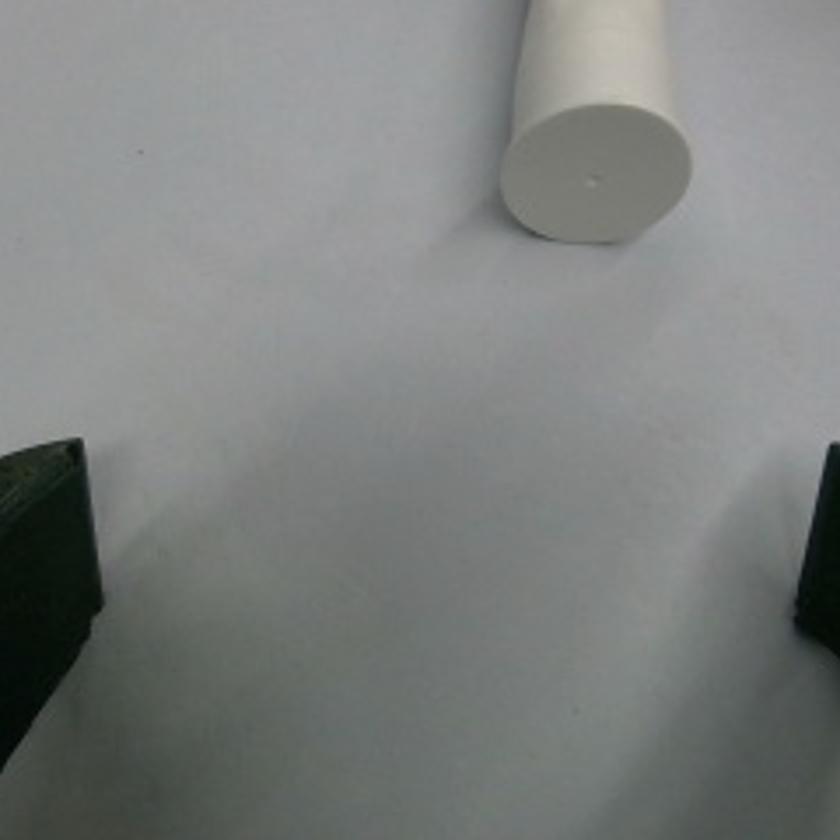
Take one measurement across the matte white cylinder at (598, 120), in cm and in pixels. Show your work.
Real span ~ 2.2 cm
Edge pixels: (516, 120), (677, 120)
Apparent span = 677 - 516 = 161 px
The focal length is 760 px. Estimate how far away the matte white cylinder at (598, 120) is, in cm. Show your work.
Distance from the camera = focal length * real span / apparent span = 760 * 2.2 / 161 = 10.4 cm
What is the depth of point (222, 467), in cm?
10.9
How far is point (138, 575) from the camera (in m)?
0.10
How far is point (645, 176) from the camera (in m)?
0.11
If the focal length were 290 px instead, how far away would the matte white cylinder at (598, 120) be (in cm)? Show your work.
Distance from the camera = focal length * real span / apparent span = 290 * 2.2 / 161 = 4.0 cm
